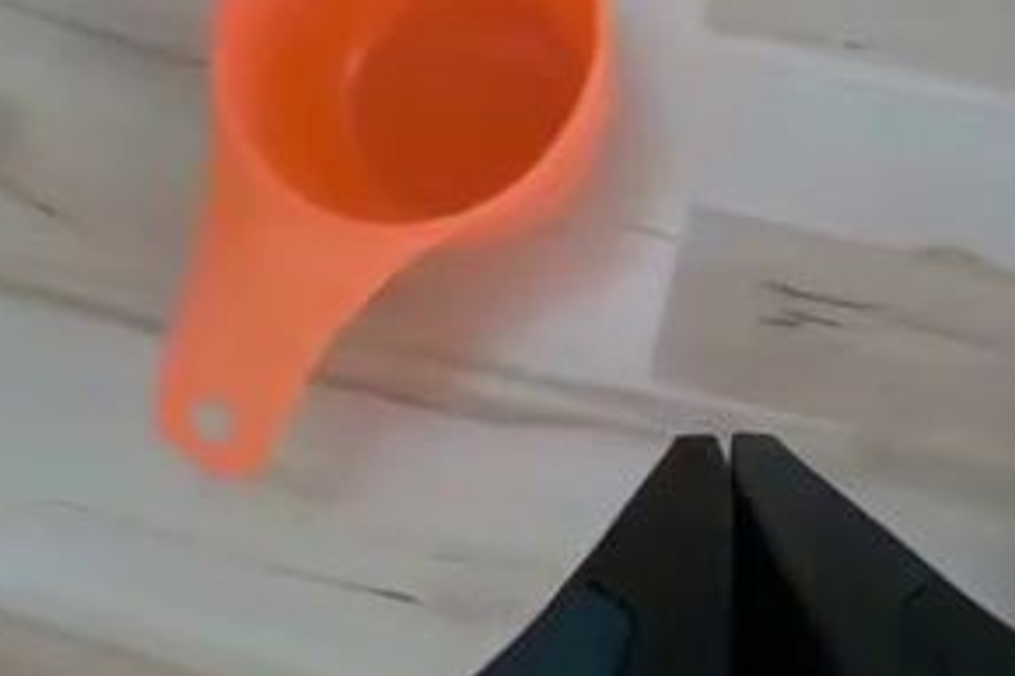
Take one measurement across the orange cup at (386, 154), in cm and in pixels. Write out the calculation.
Physical size ≈ 8.2 cm
Opposite edges: (219, 128), (579, 184)
Size in pixels = √((579 - 219)² + (184 - 128)²) = 364 px
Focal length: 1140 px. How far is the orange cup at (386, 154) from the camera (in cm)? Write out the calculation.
Depth = focal length · physical size / size in pixels = 1140 · 8.2 / 364 = 25.7 cm
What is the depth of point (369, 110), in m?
0.284
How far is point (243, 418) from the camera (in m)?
0.249
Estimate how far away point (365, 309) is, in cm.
28.6
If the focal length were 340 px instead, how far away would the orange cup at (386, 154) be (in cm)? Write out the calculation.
Depth = focal length · physical size / size in pixels = 340 · 8.2 / 364 = 7.7 cm
